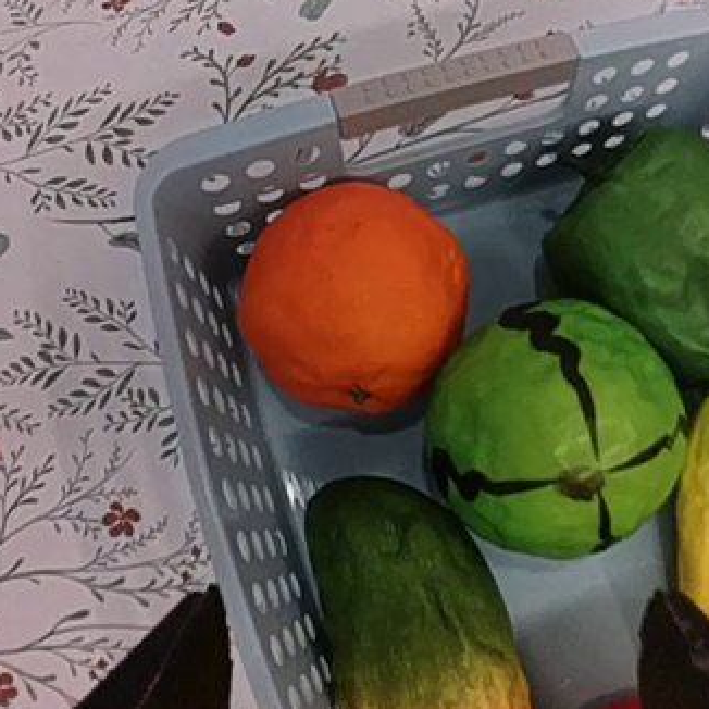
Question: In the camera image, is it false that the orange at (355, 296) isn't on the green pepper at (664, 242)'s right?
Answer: No

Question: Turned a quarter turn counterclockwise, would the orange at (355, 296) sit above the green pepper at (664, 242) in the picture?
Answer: No

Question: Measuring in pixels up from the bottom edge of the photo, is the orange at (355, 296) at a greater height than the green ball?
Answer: Yes

